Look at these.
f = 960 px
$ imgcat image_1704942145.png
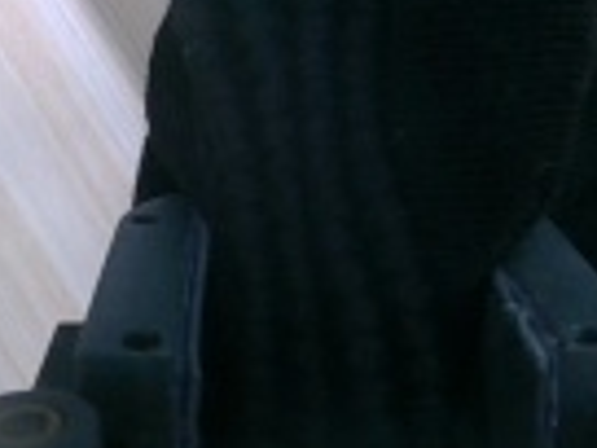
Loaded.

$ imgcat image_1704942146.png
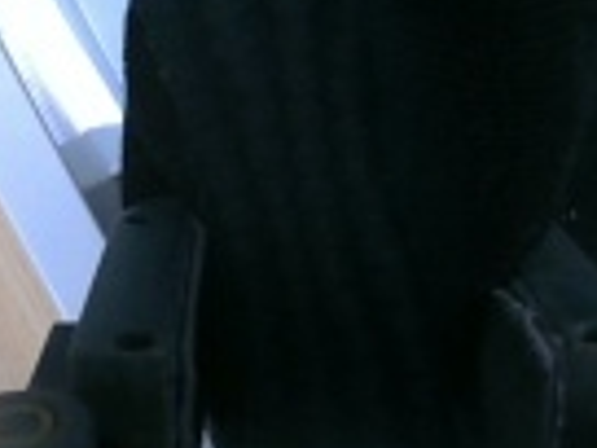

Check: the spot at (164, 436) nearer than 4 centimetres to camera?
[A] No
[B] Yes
A
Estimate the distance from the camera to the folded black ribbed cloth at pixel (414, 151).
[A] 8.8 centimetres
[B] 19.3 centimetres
A
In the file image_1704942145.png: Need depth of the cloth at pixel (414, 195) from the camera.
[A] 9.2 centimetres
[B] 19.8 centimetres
A
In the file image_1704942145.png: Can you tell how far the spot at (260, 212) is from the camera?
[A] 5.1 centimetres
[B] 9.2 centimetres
B
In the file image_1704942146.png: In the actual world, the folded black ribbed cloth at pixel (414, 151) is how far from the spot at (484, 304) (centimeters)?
1.5 centimetres
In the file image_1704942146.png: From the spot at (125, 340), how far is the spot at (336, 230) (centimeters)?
2.4 centimetres
